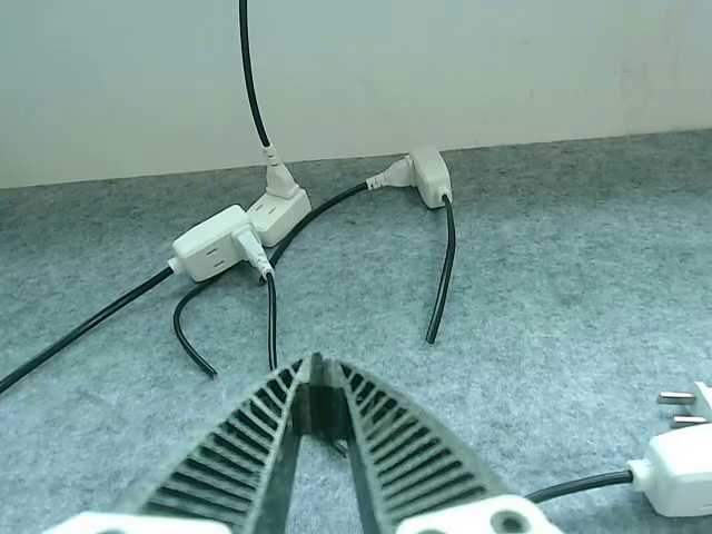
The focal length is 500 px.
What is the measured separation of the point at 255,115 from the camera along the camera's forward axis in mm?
317

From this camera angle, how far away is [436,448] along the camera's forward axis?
92mm

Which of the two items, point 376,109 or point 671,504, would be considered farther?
point 376,109

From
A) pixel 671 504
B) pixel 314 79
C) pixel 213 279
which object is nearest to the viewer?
pixel 671 504

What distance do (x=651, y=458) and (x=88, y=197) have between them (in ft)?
1.444

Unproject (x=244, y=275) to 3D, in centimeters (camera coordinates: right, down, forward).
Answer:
(-8.1, 0.5, 32.5)

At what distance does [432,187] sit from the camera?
1.151 feet

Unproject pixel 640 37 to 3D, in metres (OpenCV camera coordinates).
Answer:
(0.203, -0.173, 0.377)

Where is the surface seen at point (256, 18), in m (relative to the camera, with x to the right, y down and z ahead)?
(-0.083, -0.183, 0.369)

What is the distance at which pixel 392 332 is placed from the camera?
0.898 feet

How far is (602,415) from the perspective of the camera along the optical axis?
223 millimetres

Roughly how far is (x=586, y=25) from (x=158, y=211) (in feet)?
1.164

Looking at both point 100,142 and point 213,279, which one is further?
point 100,142

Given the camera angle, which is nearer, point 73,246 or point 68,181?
point 73,246

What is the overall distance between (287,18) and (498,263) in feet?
0.773

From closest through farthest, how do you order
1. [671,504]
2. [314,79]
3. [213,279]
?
[671,504], [213,279], [314,79]

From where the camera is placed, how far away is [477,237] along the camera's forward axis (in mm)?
333

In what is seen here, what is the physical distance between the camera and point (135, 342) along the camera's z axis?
287 mm

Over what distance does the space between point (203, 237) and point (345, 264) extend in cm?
8.9

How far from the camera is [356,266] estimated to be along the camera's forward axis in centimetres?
32.2

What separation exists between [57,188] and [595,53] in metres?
0.464

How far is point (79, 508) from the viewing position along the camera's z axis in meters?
0.212

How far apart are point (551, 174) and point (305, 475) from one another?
288mm
